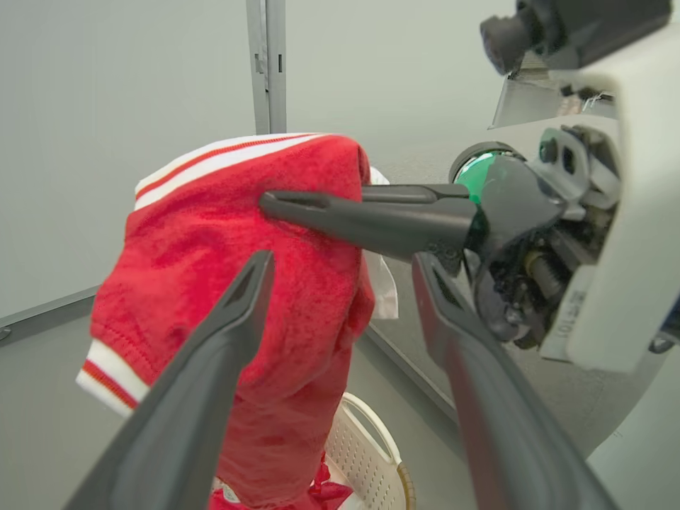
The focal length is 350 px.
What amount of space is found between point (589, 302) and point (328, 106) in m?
0.862

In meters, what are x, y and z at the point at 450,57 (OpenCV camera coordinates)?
(0.344, -0.612, 1.044)

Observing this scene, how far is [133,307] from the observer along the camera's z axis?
114 millimetres

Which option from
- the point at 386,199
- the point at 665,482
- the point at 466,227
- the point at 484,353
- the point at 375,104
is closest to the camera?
the point at 484,353

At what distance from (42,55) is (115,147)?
169 millimetres

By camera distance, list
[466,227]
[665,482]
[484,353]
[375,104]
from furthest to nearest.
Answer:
[375,104], [665,482], [466,227], [484,353]

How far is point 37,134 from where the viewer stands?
524 mm

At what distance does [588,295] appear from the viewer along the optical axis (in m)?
0.086

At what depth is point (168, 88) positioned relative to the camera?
61.3 cm

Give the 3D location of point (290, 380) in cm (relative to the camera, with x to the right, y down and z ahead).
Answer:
(-1.8, 4.5, 12.7)

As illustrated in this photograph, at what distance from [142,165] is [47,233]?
20.8 cm

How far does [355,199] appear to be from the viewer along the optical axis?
135mm

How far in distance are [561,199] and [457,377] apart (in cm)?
6.5

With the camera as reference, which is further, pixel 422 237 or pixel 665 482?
pixel 665 482

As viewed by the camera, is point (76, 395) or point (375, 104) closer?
point (76, 395)

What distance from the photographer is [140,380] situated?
111 millimetres

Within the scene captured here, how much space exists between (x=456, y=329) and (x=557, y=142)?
3.18 inches

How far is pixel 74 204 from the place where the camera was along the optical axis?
0.607 meters

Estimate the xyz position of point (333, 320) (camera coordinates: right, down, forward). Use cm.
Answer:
(-0.2, 2.4, 12.7)

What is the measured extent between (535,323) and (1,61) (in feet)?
2.346

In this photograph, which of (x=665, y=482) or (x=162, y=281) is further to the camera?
(x=665, y=482)

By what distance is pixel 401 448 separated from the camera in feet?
1.874

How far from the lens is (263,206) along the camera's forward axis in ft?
0.424
